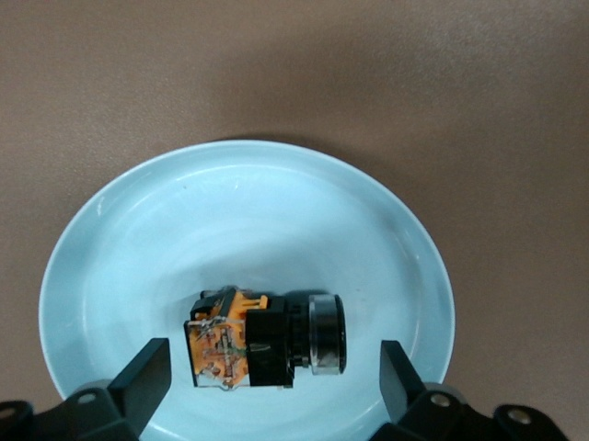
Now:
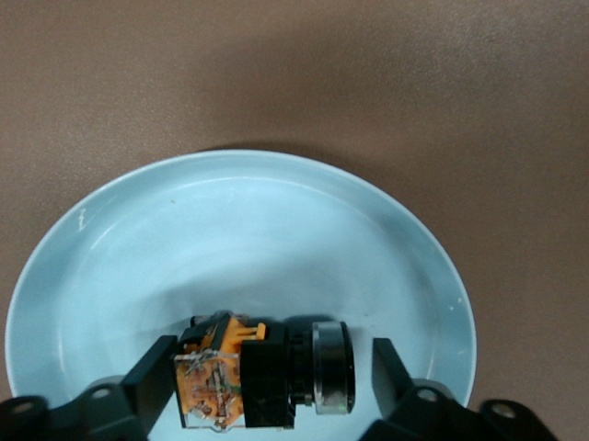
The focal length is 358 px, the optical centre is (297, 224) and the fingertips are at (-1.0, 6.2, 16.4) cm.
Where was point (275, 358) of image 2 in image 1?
[275, 325]
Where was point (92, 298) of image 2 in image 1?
[113, 276]
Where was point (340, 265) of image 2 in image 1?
[334, 245]
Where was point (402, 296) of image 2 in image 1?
[390, 273]
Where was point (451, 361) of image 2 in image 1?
[432, 331]
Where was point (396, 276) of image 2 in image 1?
[384, 255]
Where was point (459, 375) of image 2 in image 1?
[439, 345]
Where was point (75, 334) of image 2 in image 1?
[98, 311]
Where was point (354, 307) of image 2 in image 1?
[347, 282]
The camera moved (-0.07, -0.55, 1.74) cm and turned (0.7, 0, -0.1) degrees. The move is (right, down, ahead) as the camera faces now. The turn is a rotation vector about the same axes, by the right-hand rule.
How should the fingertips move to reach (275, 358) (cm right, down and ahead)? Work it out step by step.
Same point in image 1: (275, 325)
Lens distortion: small
Without the rotation = (275, 325) rotated by (-0.7, 0, 0.1) degrees = (275, 330)
Parallax in y = 330 - 358 = -28 px
Pixels from centre = 330 - 224 = 106 px
Depth = (focal length · move down - pixels from centre · move ahead) / parallax = (358 · (-0.55) - 106 · 1.74) / (-28) = (-196.9 - 184.44) / (-28) = -381.34 / (-28) = 13.6 cm
Right of the camera = (x - centre x) · depth / focal length = (275 - 297) · 13.6 / 358 = -0.8 cm
Down from the camera = (y - centre y) · depth / focal length = (358 - 224) · 13.6 / 358 = 5.1 cm
From the fingertips = (right, down, depth) - fingertips = (-0.8, 5.1, 13.6) - (-1.0, 6.2, 16.4) = (0.2, -1.1, -2.8) cm
Would the fingertips close on that exact spot? maybe
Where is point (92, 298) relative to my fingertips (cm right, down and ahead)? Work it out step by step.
Same point in image 1: (113, 276)
Lens distortion: small
Without the rotation = (113, 276) rotated by (-0.7, 0, 0.1) degrees = (113, 280)
Parallax in x = 113 - 92 = 21 px
Pixels from centre = 113 - 297 = -184 px
Depth = (focal length · move right - pixels from centre · move ahead) / parallax = (358 · (-0.07) - (-184) · 1.74) / 21 = (-25.06 - (-320.16)) / 21 = 295.1 / 21 = 14.1 cm
Right of the camera = (x - centre x) · depth / focal length = (92 - 297) · 14.1 / 358 = -8.1 cm
Down from the camera = (y - centre y) · depth / focal length = (298 - 224) · 14.1 / 358 = 2.9 cm
From the fingertips = (right, down, depth) - fingertips = (-8.1, 2.9, 14.1) - (-1.0, 6.2, 16.4) = (-7.1, -3.3, -2.3) cm
Would the fingertips close on that exact spot? no
